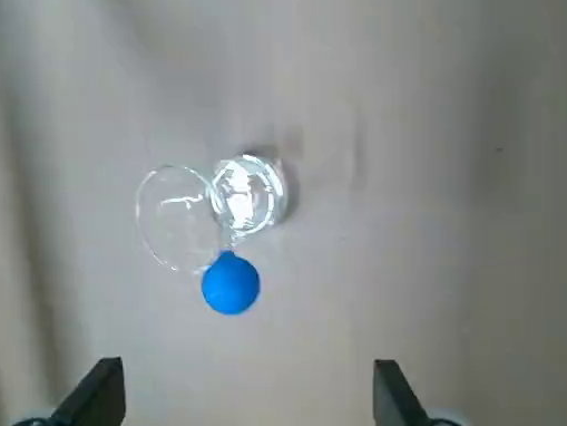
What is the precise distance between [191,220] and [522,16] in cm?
37.0

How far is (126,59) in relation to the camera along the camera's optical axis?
489 mm

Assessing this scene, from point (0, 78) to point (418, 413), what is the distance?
27.08 inches

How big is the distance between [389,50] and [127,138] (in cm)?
31.7

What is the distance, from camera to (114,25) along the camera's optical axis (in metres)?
0.487

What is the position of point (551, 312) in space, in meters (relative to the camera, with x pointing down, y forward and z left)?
(0.083, 0.359, -0.223)

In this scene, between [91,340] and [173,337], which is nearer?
[173,337]

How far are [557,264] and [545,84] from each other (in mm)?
143

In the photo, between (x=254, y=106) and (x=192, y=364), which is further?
(x=192, y=364)

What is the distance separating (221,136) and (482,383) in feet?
1.146

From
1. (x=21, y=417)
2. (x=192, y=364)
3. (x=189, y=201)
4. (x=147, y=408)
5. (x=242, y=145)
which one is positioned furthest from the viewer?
(x=21, y=417)

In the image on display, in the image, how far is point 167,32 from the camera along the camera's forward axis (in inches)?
18.04

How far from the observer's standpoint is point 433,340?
0.407 meters

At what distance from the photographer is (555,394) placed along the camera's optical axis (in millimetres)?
372

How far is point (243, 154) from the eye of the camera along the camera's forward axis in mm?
449

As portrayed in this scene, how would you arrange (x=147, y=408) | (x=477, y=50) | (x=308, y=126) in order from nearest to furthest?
1. (x=477, y=50)
2. (x=308, y=126)
3. (x=147, y=408)

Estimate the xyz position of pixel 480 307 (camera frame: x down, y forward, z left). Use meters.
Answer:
(0.083, 0.382, -0.174)

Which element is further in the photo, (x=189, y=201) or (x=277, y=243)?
(x=189, y=201)

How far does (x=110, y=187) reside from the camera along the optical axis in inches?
21.39

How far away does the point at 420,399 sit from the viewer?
16.76 inches

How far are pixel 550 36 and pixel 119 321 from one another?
57.7 cm

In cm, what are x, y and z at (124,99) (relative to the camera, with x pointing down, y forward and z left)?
(-13.3, 50.4, 18.8)

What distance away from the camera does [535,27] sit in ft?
1.056
